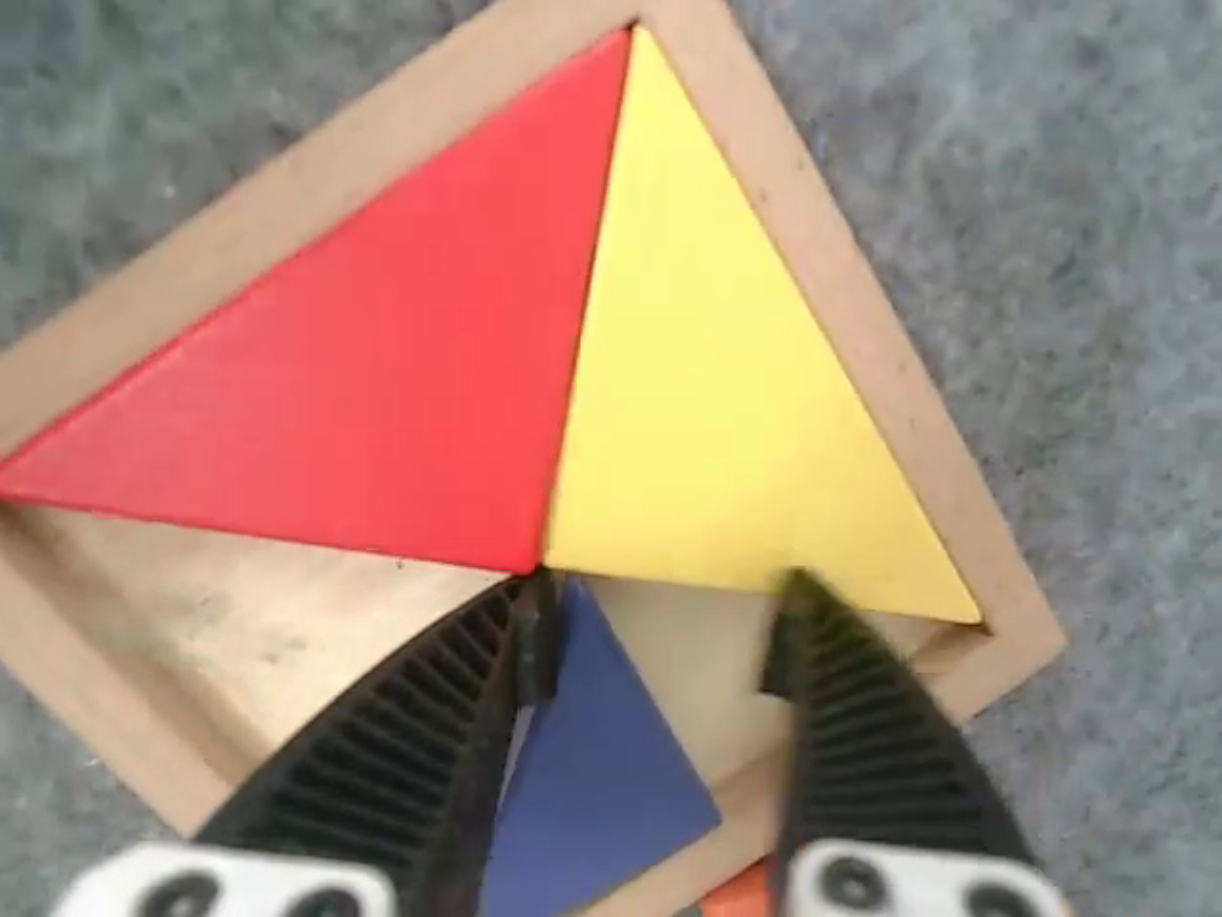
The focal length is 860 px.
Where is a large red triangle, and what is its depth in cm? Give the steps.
Pixel: (361, 402)
Edges: (304, 251), (526, 568)
Span in pixels = sqrt((526 - 304)^2 + (568 - 251)^2) = 387 px
Real span: about 4.9 cm
Depth = focal length * real span / span in pixels = 860 * 4.9 / 387 = 10.9 cm
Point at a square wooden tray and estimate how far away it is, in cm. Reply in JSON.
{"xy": [860, 270], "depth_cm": 11.7}
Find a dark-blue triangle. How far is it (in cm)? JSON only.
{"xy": [590, 767], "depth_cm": 13.3}
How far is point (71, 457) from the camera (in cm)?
10.6
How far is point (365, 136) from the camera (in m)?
0.102
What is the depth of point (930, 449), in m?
0.125
